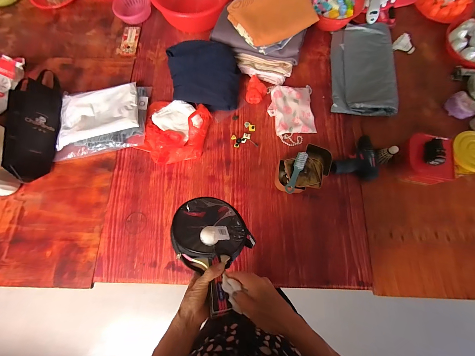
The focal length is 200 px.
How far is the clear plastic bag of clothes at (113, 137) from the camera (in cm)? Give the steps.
Edges: (58, 161), (150, 86)
Actual span across the view: about 45.1 cm
Apparent span = sqrt((150 - 58)^2 + (161 - 86)^2) = 119 px
Distance = focal length * actual span / apparent span = 200 * 45.1 / 119 = 75.8 cm
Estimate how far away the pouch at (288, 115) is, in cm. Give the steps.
Edges: (291, 87), (291, 146)
Actual span across the view: about 22.8 cm
Apparent span = 146 - 87 = 59 px
Distance = focal length * actual span / apparent span = 200 * 22.8 / 59 = 77.3 cm
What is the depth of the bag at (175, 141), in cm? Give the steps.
Edges: (135, 147), (203, 147)
Actual span across the view: about 25.2 cm
Apparent span = 203 - 135 = 68 px
Distance = focal length * actual span / apparent span = 200 * 25.2 / 68 = 74.1 cm
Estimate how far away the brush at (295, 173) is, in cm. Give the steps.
Edges: (303, 151), (288, 193)
Actual span across the view: about 14.3 cm
Apparent span = sqrt((303 - 288)^2 + (193 - 151)^2) = 45 px
Distance = focal length * actual span / apparent span = 200 * 14.3 / 45 = 63.6 cm
